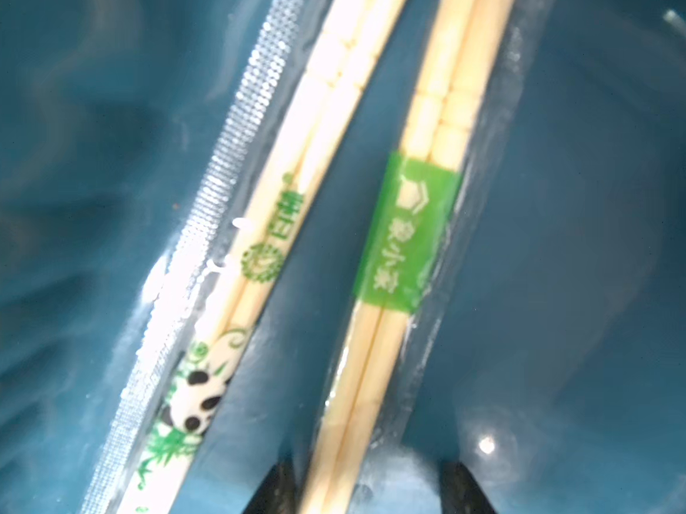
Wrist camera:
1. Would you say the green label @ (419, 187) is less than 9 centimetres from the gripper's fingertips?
Yes.
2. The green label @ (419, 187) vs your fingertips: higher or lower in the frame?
Higher.
